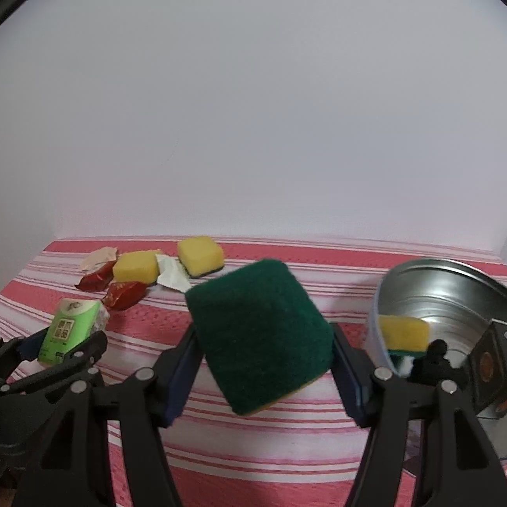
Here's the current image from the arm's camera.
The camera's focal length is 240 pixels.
Verify: width of the sponge at pixel (264, 337) > 0.1 m? no
Which one is more distant from the lens: the sponge at pixel (264, 337) or the green packet at pixel (77, 319)? green packet
